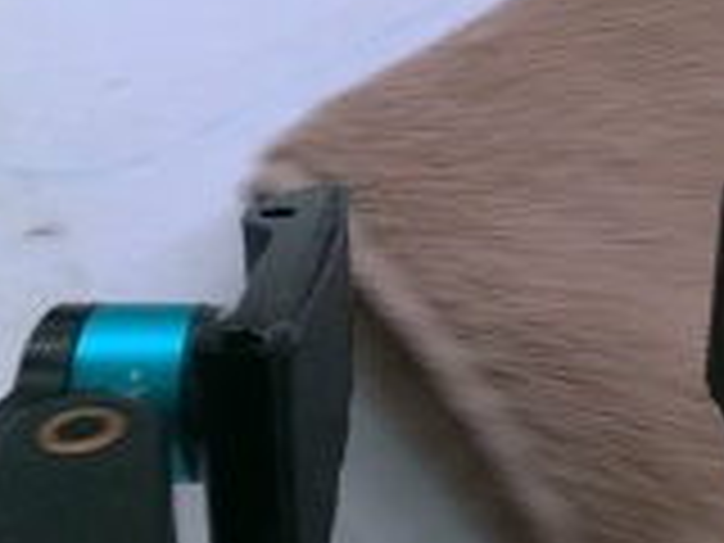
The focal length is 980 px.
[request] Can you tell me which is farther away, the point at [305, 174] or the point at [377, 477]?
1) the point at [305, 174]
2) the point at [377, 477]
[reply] 1)
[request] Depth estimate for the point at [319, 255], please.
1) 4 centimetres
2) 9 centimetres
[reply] 2)
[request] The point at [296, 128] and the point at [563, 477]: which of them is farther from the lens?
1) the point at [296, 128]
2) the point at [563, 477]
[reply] 1)
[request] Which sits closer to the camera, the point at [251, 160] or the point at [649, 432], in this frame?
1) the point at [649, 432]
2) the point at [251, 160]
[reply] 1)
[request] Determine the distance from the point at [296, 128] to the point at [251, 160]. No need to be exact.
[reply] 1 centimetre
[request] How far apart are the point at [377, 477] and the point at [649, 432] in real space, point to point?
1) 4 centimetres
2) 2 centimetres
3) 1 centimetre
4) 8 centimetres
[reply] 1)
